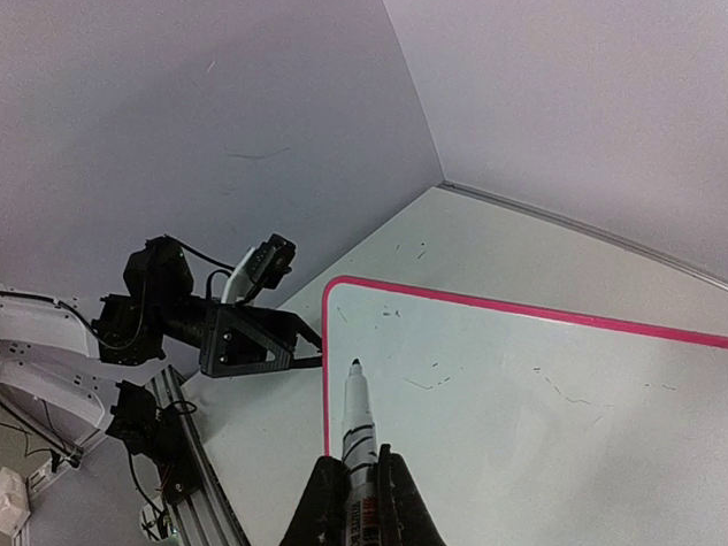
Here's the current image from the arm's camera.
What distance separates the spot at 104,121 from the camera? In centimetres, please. roughly 50.2 cm
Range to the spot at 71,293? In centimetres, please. roughly 56.3 cm
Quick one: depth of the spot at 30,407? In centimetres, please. roughly 55.9 cm
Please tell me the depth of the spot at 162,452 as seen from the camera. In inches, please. roughly 20.4 in
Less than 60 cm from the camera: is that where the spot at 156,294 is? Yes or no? yes
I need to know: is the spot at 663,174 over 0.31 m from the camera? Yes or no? yes
